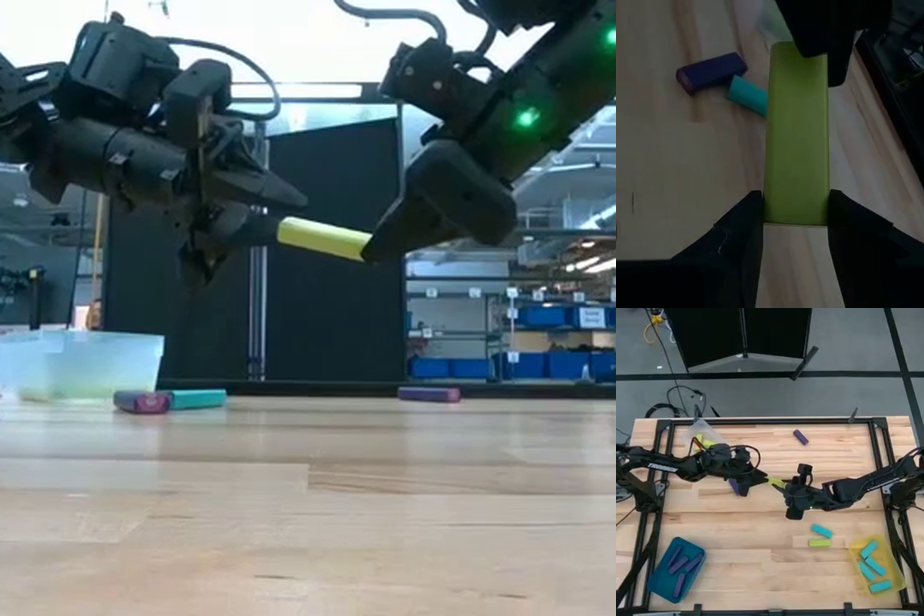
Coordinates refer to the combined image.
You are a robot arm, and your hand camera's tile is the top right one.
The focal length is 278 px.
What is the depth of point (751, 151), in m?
0.26
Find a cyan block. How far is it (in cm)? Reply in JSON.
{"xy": [746, 94], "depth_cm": 27.7}
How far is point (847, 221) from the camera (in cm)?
7.9
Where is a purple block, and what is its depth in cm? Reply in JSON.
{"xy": [712, 70], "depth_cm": 26.9}
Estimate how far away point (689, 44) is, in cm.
29.0
